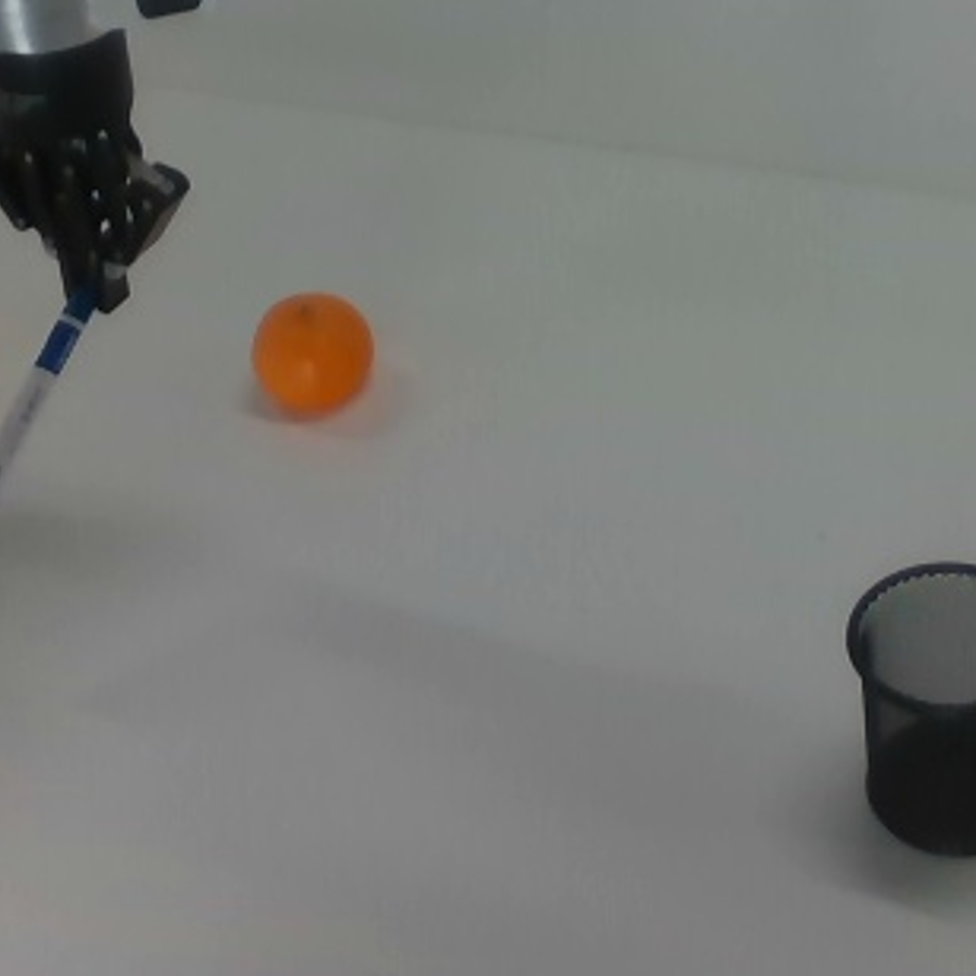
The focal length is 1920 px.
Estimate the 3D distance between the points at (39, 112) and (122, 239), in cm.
9.1
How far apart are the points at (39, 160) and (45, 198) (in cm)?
2.5
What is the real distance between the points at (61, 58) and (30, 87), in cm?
2.1
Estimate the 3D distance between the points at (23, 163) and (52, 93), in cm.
7.1
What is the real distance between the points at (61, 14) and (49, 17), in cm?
0.6
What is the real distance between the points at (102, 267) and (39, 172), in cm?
6.7
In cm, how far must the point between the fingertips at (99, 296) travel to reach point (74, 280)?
1.8
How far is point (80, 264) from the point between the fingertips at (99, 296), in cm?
2.2
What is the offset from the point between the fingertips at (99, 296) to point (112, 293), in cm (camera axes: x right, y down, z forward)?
1.1, -0.2, -1.8
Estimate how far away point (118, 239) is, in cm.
102.1
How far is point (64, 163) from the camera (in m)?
0.994
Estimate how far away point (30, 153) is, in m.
1.004
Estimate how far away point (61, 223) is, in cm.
105.0
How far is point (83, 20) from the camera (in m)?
0.934
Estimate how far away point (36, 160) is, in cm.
100.6
